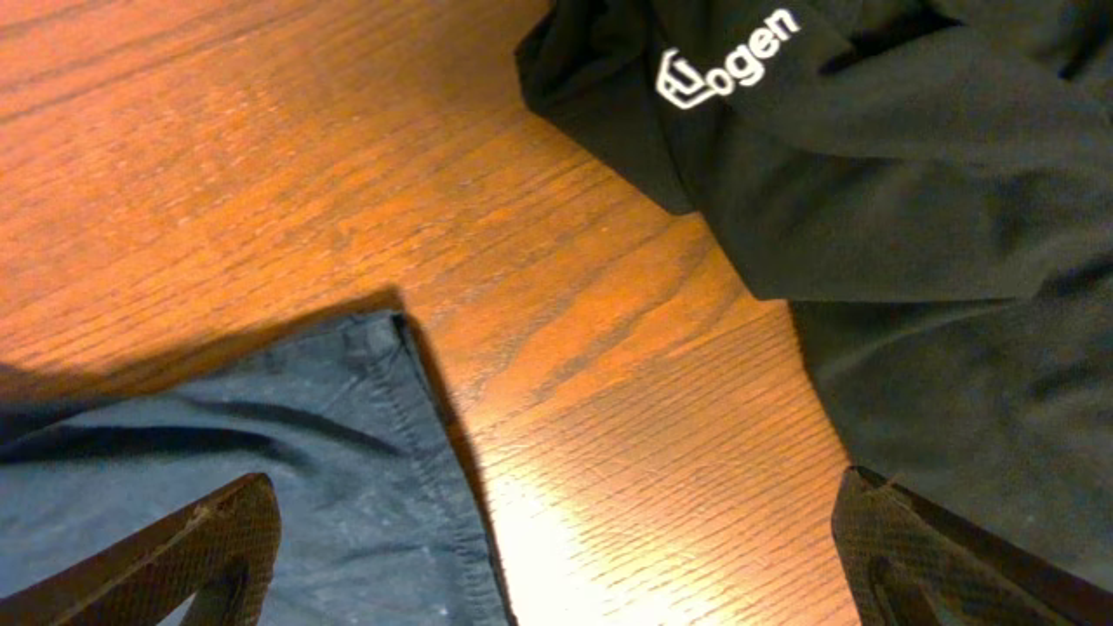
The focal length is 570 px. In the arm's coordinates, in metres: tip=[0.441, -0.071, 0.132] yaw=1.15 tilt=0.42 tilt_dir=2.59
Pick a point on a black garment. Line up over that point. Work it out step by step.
Black garment: pixel (891, 173)
Going straight down, the gripper lands at: (533, 388)
Offset right in the image ≈ 0.129 m
Offset up in the image ≈ 0.084 m
Image right, in the arm's axes = (cos(yaw), sin(yaw)) = (cos(1.15), sin(1.15)) = (0.408, 0.913)
Image up, in the arm's axes = (-sin(yaw), cos(yaw)) = (-0.913, 0.408)
Move = offset right × image right + offset up × image up = 0.129 × (0.408, 0.913) + 0.084 × (-0.913, 0.408) = (-0.024, 0.152) m
Goal = tip + move = (0.441, -0.071) + (-0.024, 0.152) = (0.417, 0.081) m
Distance to move = √((-0.024)² + 0.152²) = 0.154 m
Already lined up (within 0.02 m)? 0.154 ≥ 0.02, so no
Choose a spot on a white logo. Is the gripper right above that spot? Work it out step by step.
White logo: pixel (686, 87)
Going straight down, the gripper lands at: (533, 388)
Offset right in the image ≈ 0.053 m
Offset up in the image ≈ 0.112 m
Image right, in the arm's axes = (cos(yaw), sin(yaw)) = (cos(1.15), sin(1.15)) = (0.408, 0.913)
Image up, in the arm's axes = (-sin(yaw), cos(yaw)) = (-0.913, 0.408)
Move = offset right × image right + offset up × image up = 0.053 × (0.408, 0.913) + 0.112 × (-0.913, 0.408) = (-0.081, 0.094) m
Goal = tip + move = (0.441, -0.071) + (-0.081, 0.094) = (0.360, 0.023) m
Distance to move = √((-0.081)² + 0.094²) = 0.124 m
Lined up (within 0.02 m)? 0.124 ≥ 0.02, so no
